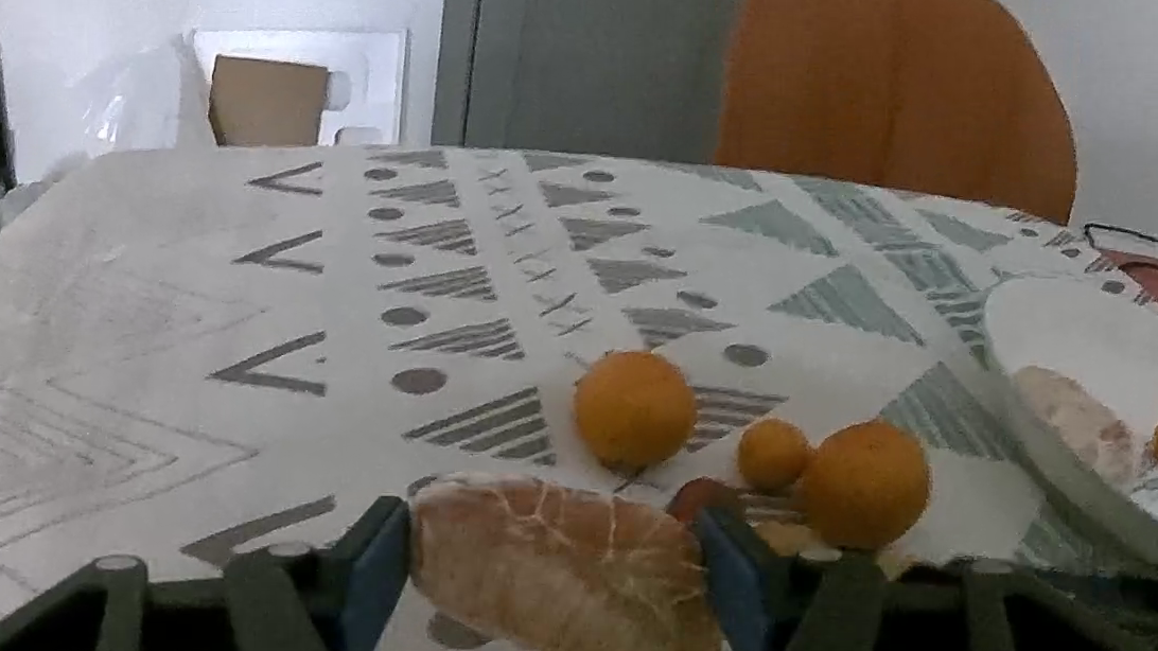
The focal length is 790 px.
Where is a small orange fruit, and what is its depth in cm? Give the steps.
Location: (633, 405)
Endpoints: (591, 368), (676, 452)
Span in pixels = √((676 − 591)² + (452 − 368)²) = 120 px
Actual span ≈ 3.7 cm
Depth = focal length × actual span / span in pixels = 790 × 3.7 / 120 = 24.4 cm
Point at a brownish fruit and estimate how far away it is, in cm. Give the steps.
Location: (775, 453)
Endpoints: (750, 486), (792, 424)
Span in pixels = √((792 − 750)² + (486 − 424)²) = 75 px
Actual span ≈ 2.4 cm
Depth = focal length × actual span / span in pixels = 790 × 2.4 / 75 = 25.3 cm
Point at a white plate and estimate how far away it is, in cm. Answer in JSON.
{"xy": [1128, 356], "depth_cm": 32.7}
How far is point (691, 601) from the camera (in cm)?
12.6
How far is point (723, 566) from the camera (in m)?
0.119
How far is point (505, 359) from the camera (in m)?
0.277
